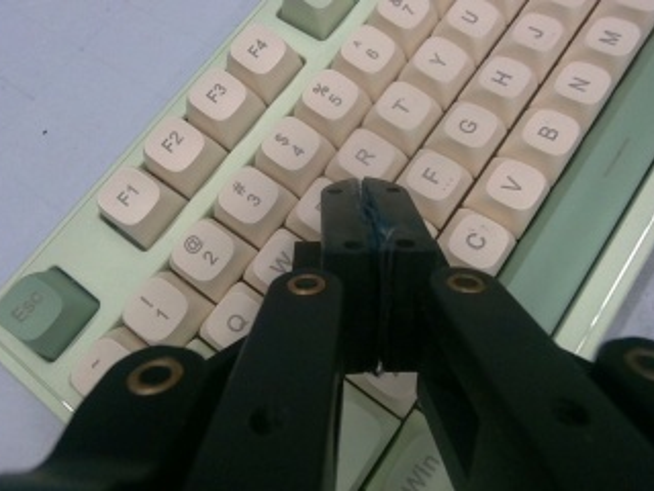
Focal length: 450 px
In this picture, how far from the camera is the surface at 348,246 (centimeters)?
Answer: Roughly 8.4 centimeters.
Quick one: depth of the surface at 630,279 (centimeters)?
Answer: I'd estimate 11.4 centimeters.
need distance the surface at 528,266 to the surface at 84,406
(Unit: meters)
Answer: 0.099 meters
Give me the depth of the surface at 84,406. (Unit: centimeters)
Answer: I'd estimate 5.7 centimeters.
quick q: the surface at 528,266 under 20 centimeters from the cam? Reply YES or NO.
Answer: YES
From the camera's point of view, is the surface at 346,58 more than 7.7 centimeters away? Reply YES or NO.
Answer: YES
